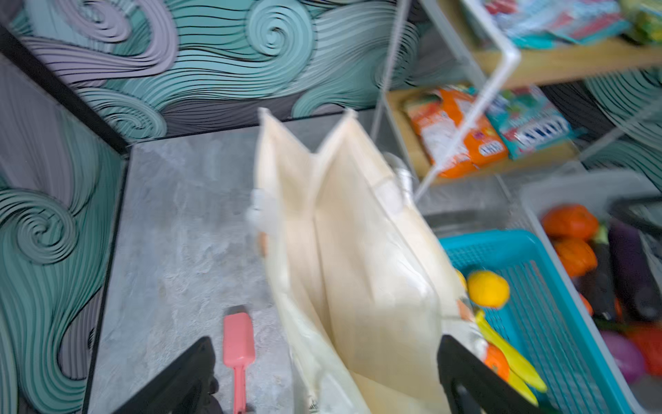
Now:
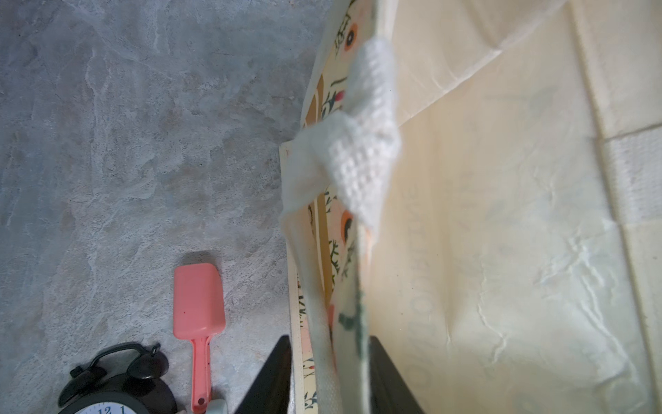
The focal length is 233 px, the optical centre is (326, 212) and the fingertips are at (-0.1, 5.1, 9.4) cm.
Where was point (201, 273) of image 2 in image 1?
[239, 320]
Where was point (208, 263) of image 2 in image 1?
[244, 313]
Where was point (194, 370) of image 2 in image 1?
[235, 389]
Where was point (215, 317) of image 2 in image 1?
[249, 350]
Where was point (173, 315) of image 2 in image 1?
[222, 350]
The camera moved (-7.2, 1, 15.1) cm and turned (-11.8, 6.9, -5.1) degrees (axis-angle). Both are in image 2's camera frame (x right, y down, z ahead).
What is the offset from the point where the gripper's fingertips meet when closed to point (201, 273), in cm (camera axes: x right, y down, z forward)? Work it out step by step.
In image 1: (239, 320)
Lens distortion: small, but non-square pixels can throw off triangulation
Estimated depth ≈ 26.8 cm
Right of the camera ≈ -14.4 cm
Down from the camera ≈ 6.6 cm
From the fingertips = (right, down, depth) - fingertips = (-14.4, 6.6, 26.8) - (-0.1, 5.1, 9.4) = (-14.3, 1.5, 17.4) cm
If I closed now, would that point be between the fingertips? no
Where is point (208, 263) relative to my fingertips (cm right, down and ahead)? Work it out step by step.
In image 1: (244, 313)
Lens distortion: small
With the camera's turn undone = (244, 313) rotated by (11.8, -6.9, 5.1) degrees = (211, 255)
Parallax in y = 255 - 263 = -8 px, too small to triangulate
Estimated depth ≈ 27.5 cm
Right of the camera ≈ -13.9 cm
Down from the camera ≈ 5.6 cm
From the fingertips = (right, down, depth) - fingertips = (-13.9, 5.6, 27.5) - (-0.1, 5.1, 9.4) = (-13.8, 0.5, 18.1) cm
If I closed now, would that point be between the fingertips? no
